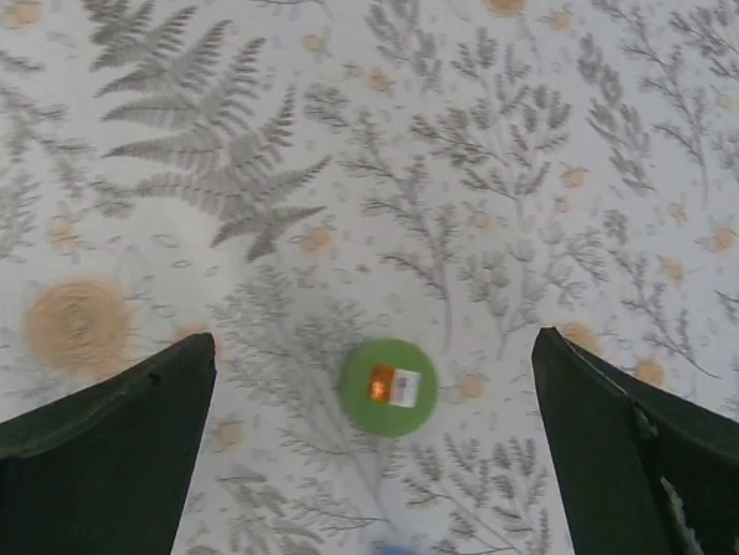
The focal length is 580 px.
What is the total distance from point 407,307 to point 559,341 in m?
0.181

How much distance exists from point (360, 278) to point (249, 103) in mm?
108

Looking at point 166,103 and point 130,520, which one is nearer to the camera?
point 130,520

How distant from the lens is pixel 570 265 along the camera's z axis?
1.119ft

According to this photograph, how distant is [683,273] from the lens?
0.361 metres

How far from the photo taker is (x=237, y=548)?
0.931 ft

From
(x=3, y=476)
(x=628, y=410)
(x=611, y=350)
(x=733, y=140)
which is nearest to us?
(x=3, y=476)

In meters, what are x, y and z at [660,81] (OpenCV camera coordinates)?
(0.189, -0.128, 0.368)

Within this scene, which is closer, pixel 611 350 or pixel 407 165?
pixel 407 165

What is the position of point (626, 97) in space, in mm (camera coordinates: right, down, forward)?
(163, -114, 360)

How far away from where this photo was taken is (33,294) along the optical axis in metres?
0.270

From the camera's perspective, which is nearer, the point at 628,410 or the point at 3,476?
the point at 3,476

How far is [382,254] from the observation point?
31.3 centimetres

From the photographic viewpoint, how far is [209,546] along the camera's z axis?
281mm

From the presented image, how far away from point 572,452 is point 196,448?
85mm

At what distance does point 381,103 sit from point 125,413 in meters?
0.256

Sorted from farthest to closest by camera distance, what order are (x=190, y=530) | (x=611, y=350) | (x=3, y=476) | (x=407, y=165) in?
(x=611, y=350), (x=407, y=165), (x=190, y=530), (x=3, y=476)

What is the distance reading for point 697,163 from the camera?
37.0 cm

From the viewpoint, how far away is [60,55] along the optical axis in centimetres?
28.0

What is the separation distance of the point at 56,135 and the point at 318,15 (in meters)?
0.148

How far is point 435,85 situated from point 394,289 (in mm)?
120

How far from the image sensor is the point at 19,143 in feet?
0.895

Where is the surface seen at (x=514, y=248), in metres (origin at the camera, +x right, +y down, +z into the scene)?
(0.084, -0.017, 0.333)
